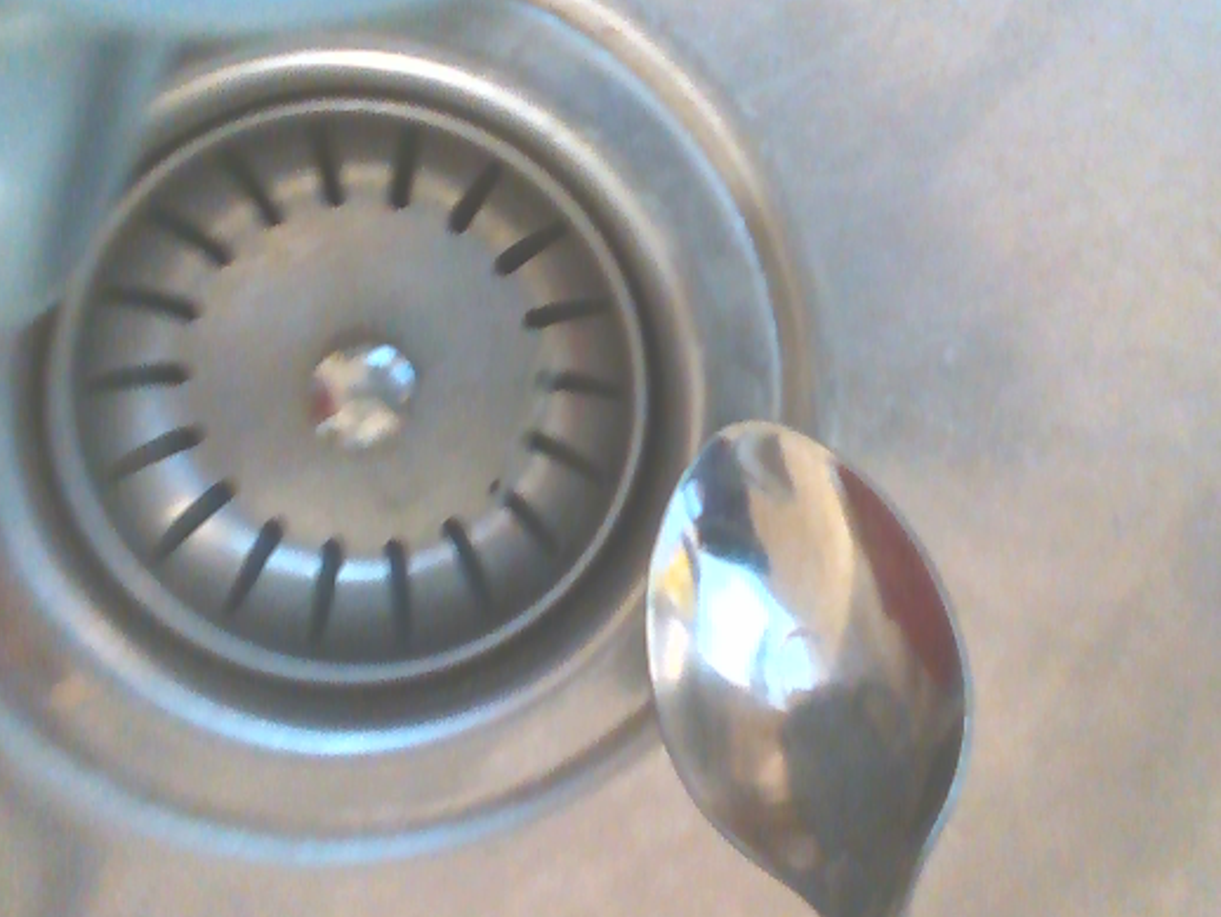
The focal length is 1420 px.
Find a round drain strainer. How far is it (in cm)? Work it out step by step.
Pixel: (350, 366)
Opposite edges: (53, 388), (644, 388)
Span in the image = 644 - 53 = 591 px
Physical span ≈ 7.6 cm
Depth = focal length * physical span / span in the image = 1420 * 7.6 / 591 = 18.3 cm
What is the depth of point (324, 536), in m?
0.202
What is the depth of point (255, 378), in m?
0.196
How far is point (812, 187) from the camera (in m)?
0.181
